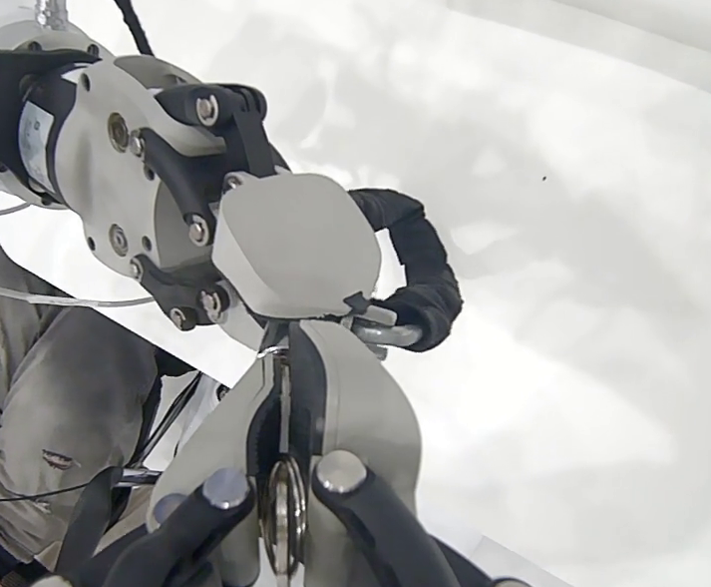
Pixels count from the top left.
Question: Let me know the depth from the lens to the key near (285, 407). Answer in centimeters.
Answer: roughly 10.9 centimeters

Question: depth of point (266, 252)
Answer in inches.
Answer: roughly 5.2 inches

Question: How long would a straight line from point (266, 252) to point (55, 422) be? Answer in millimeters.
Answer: roughly 733 millimeters

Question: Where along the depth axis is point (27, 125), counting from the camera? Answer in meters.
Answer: roughly 0.176 meters

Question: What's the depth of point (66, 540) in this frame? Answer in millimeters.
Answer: roughly 639 millimeters

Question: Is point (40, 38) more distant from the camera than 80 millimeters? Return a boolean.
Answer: true

